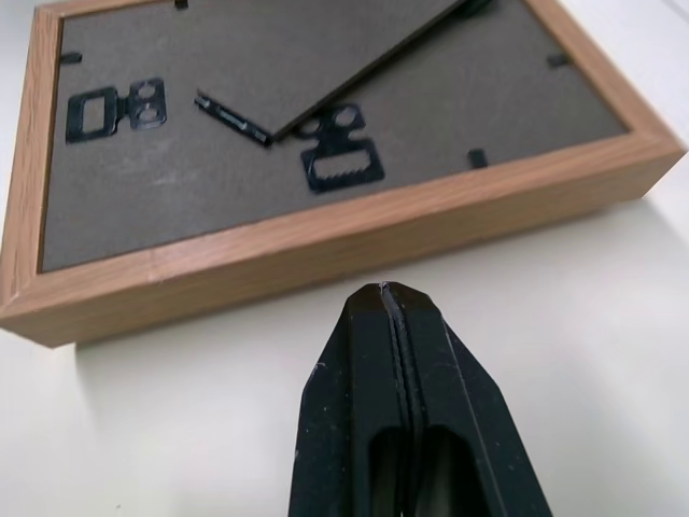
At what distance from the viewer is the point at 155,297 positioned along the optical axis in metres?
0.106

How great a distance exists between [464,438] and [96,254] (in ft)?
0.313

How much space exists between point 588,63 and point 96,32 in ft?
0.571

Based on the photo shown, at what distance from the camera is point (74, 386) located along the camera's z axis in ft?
0.377

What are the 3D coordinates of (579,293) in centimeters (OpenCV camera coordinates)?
(7.0, 1.0, 12.3)

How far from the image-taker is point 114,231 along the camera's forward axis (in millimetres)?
110

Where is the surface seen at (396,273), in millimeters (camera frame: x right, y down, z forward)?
(17, 4, 128)

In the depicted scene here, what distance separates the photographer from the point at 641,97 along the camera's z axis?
12.6cm

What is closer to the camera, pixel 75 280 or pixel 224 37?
pixel 75 280

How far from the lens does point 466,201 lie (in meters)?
0.110

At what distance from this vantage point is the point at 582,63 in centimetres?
13.4

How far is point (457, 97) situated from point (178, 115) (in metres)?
0.087

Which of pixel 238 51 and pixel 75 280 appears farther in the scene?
pixel 238 51

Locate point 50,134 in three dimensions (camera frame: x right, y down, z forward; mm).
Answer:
(-88, -38, 128)

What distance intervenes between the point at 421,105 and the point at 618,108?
0.057 m

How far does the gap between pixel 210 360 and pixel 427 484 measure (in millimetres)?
75

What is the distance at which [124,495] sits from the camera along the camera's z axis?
0.332 ft

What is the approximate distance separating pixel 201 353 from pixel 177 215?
39mm

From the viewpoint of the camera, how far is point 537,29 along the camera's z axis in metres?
0.147

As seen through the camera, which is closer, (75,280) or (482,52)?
(75,280)

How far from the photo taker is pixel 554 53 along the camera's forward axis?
0.461ft
